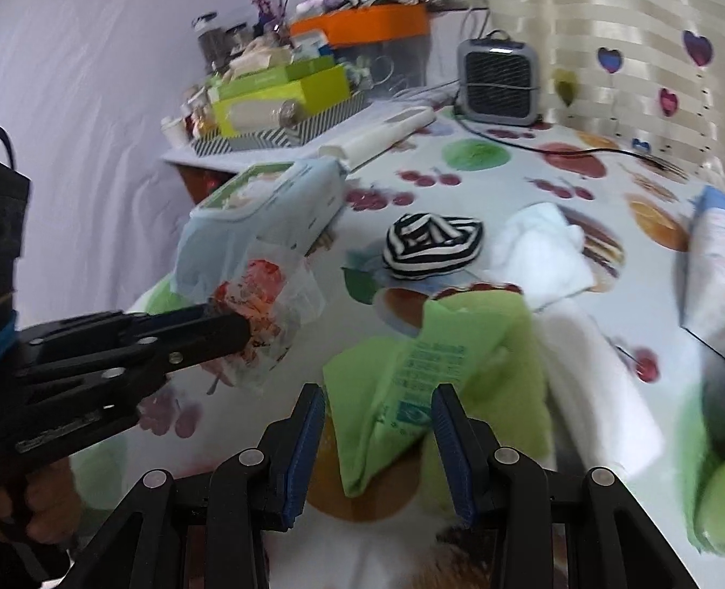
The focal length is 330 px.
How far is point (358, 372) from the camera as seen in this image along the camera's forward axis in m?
0.177

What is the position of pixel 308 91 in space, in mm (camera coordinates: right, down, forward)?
(-94, -348, 490)

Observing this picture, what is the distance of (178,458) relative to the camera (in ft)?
0.538

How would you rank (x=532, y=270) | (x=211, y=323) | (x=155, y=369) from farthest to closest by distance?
(x=532, y=270) → (x=211, y=323) → (x=155, y=369)

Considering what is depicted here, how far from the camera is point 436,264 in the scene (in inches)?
8.41

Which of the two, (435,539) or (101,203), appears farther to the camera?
(101,203)

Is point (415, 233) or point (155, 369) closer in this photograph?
point (155, 369)

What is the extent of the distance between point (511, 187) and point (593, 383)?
0.731ft

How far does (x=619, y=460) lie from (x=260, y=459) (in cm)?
14.6

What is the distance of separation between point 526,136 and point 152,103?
0.998m

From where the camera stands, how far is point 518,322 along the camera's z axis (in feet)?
0.478

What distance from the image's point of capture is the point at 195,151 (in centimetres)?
68.7

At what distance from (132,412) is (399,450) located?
11.2 centimetres

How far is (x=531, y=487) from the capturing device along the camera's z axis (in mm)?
59

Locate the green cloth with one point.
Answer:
[491,380]

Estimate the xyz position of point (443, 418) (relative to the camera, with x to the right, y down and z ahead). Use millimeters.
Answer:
(25, 39, 98)

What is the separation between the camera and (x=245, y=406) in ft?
0.602

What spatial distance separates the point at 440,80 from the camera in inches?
25.86
